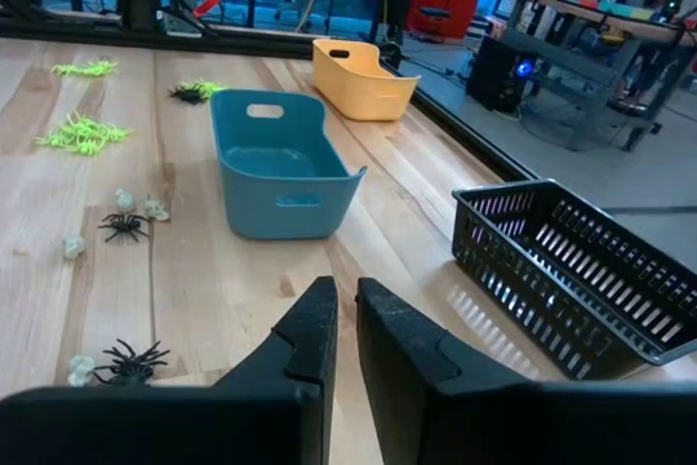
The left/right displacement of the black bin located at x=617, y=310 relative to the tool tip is 23.8 centimetres right.
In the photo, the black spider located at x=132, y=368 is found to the left of the gripper.
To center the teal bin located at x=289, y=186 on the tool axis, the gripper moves 2.9 centimetres left and 2.2 centimetres down.
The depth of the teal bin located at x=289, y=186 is 30.4 centimetres.
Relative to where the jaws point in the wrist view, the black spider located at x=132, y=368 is 10.8 centimetres down.
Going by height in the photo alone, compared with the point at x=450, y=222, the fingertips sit lower.
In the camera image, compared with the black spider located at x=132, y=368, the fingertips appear higher.
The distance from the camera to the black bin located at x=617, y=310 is 34.2 centimetres.
